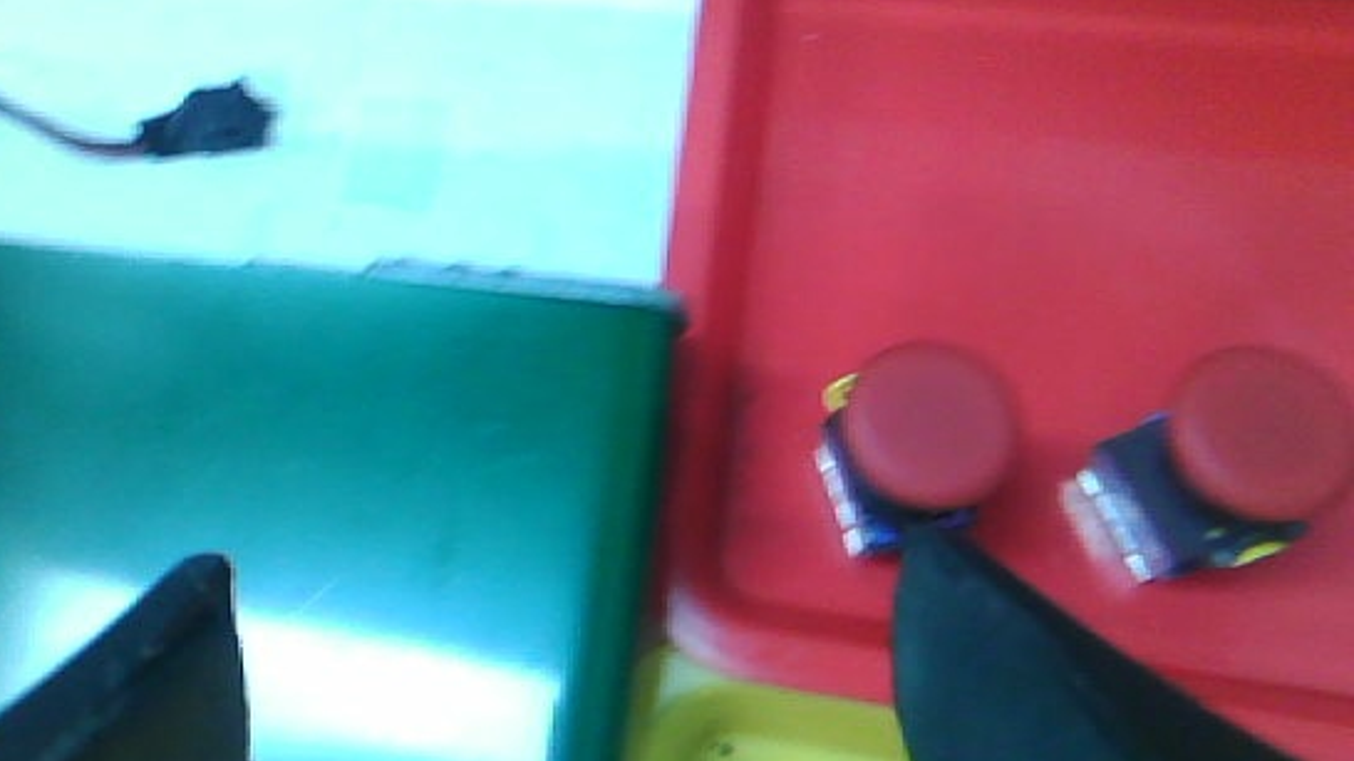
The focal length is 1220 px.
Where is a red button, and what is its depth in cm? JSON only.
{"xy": [926, 417], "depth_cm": 26.7}
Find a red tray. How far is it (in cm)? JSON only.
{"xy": [1025, 120], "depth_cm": 37.2}
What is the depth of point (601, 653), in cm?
26.8
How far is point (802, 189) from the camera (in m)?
0.374
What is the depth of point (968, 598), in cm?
9.6
